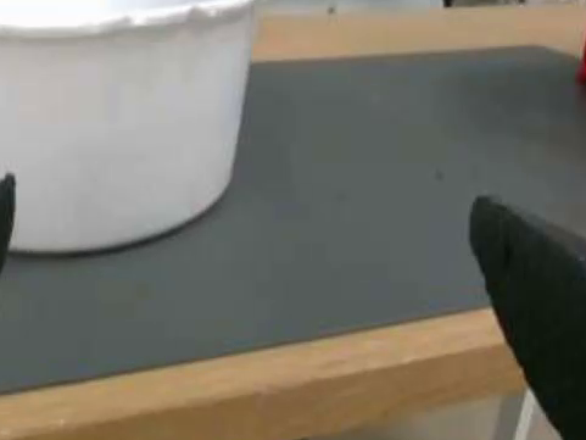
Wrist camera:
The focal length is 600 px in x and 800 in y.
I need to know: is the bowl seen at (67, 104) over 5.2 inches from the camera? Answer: Yes.
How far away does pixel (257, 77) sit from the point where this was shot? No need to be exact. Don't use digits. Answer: Twenty-three inches.
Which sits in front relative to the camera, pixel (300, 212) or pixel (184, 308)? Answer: Pixel (184, 308).
